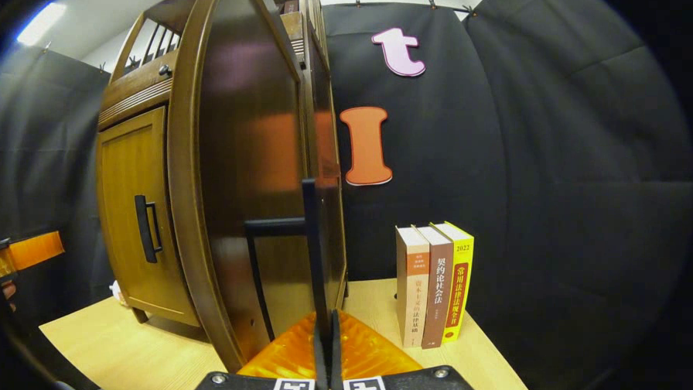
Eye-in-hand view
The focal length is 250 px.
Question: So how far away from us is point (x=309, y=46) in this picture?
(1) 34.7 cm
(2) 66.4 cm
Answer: 1

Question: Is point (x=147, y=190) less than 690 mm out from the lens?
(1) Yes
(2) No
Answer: 1

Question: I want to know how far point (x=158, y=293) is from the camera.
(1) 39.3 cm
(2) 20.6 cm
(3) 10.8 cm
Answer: 1

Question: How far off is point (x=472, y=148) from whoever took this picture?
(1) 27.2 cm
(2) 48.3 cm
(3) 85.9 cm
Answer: 3

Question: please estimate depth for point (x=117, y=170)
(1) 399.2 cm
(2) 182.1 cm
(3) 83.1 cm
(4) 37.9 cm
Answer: 4

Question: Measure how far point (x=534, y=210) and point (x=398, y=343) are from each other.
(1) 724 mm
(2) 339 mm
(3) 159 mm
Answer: 1

